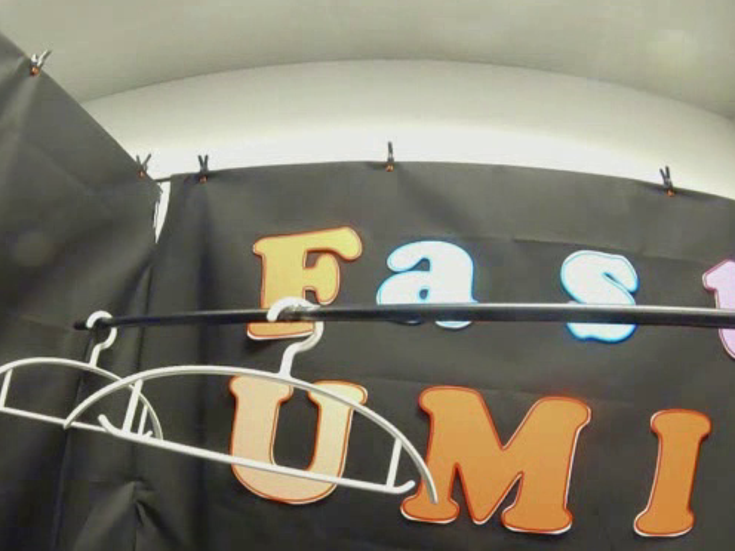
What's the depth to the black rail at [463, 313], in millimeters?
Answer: 439 mm
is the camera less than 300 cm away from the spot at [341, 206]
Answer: yes
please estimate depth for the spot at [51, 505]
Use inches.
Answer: 28.7 in
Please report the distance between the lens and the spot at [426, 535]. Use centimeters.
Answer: 85.9 cm
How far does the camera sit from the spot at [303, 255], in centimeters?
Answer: 115.4 cm
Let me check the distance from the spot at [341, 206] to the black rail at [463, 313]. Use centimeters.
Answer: 84.2 cm
